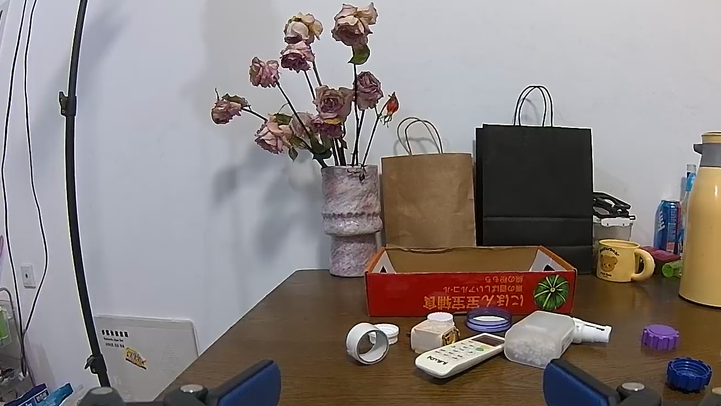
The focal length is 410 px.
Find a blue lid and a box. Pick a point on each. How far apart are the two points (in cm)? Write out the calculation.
Blue lid: pixel (686, 375), depth ≈ 35.3 cm
Box: pixel (521, 279), depth ≈ 61.2 cm
Difference across the image ≈ 15.4 cm
Depth difference = 61.2 - 35.3 = 25.9 cm
Straight-line distance = sqrt(difference across the image^2 + depth difference^2) = sqrt(15.4^2 + 25.9^2) = 30.1 cm
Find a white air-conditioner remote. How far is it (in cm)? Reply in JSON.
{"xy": [450, 360], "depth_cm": 42.8}
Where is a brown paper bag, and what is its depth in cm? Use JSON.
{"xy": [426, 190], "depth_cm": 90.5}
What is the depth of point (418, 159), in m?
0.903
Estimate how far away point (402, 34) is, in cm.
88.7
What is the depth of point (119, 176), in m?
0.963
